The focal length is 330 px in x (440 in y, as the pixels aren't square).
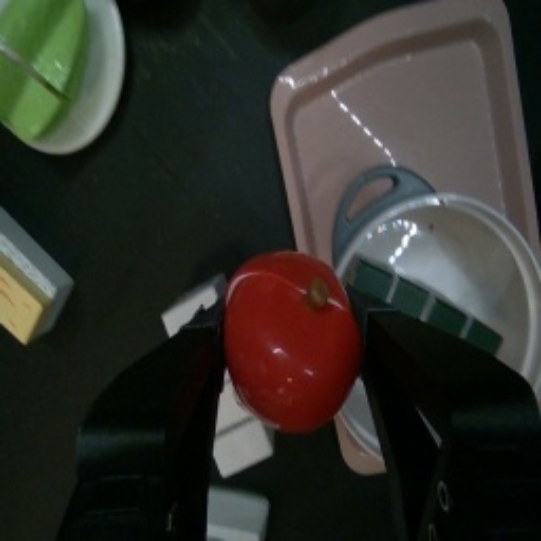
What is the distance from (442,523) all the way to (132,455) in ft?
0.24

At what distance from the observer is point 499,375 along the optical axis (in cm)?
7.8

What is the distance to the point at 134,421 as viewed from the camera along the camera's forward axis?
72 mm

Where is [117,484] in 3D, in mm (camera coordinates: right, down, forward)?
(-33, 34, 70)

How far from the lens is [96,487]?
70 millimetres

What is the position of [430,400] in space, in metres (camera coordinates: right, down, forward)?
(0.040, 0.024, 0.082)

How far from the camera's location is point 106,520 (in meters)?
0.07

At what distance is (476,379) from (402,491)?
4.0 cm

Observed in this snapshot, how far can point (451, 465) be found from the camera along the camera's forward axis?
75 mm

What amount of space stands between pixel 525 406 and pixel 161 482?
0.08 metres

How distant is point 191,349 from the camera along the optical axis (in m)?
0.10

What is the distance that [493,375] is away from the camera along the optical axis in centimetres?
7.8

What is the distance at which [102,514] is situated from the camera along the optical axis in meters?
0.07

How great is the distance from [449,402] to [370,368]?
0.05 meters
